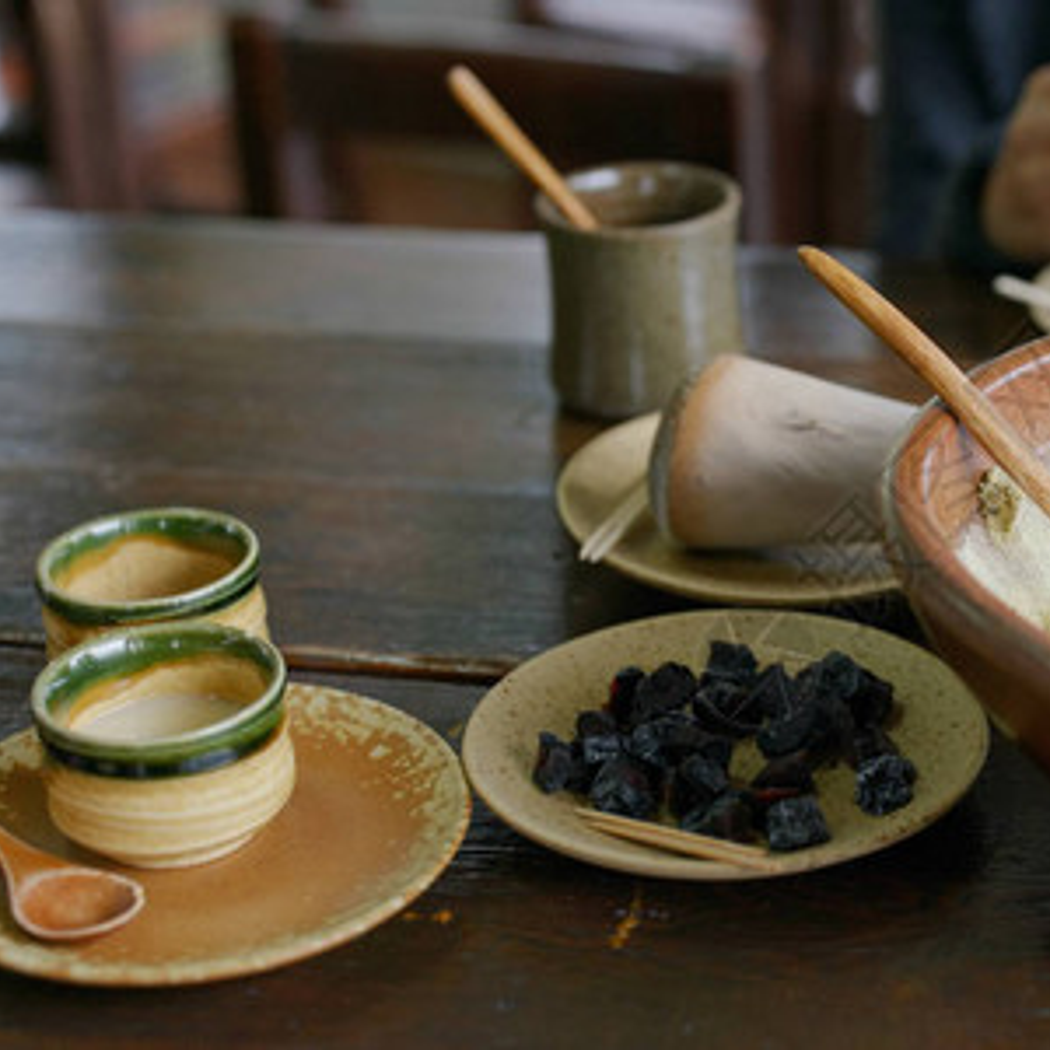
Operator: will need to grip the glazed pottery cup seen at (166,743), how wide is it
(in cm) Digits only.
Robot: 6.3
Operator: Which of the ceramic saucer seen at (687,638) and the glazed pottery cup seen at (166,743) is the camera farther from?
Robot: ceramic saucer
Operator: I'm curious how long the ceramic saucer seen at (687,638) is. (in cm) Digits only.
Robot: 14.8
